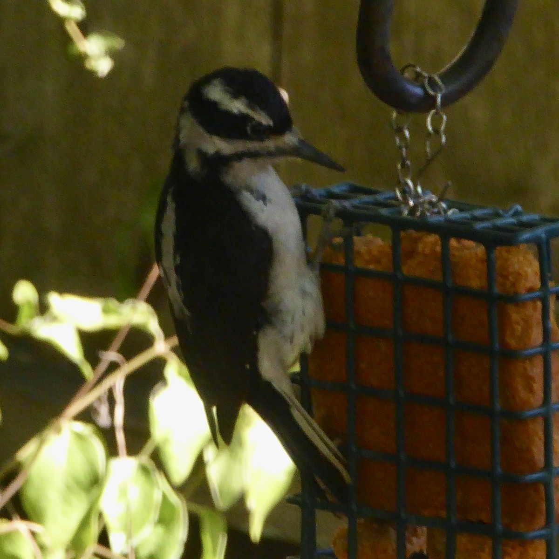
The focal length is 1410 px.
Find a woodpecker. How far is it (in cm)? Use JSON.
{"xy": [242, 262], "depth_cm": 59.4}
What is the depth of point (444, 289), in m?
0.540
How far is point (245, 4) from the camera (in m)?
0.826
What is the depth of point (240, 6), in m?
0.828
